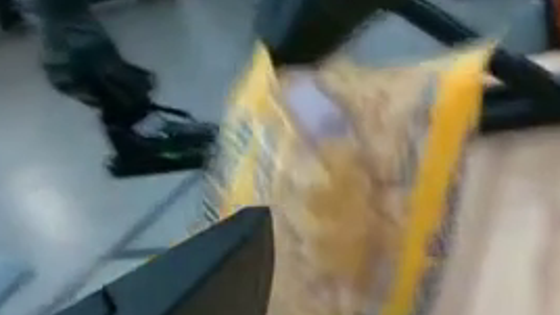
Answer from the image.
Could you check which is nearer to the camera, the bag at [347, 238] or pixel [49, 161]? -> The bag at [347, 238].
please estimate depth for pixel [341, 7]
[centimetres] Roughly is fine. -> 22 cm.
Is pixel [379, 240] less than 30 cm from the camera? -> Yes.
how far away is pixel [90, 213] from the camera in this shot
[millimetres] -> 3126 mm.
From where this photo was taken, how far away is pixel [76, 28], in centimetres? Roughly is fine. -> 75 cm.
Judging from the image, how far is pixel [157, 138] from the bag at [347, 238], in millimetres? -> 620 mm.
